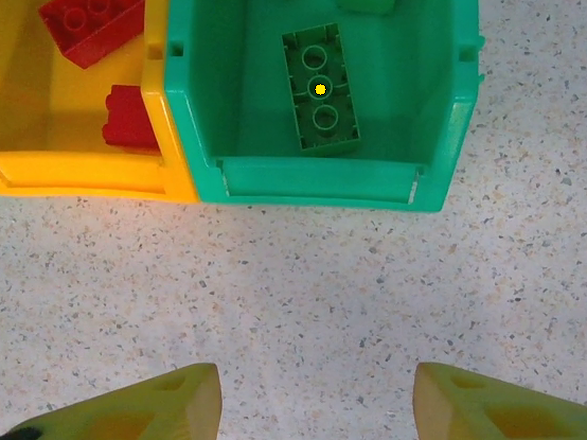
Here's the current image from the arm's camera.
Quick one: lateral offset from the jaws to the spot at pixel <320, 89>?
right: 0.3 cm
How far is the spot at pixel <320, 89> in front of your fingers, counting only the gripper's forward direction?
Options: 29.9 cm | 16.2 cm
16.2 cm
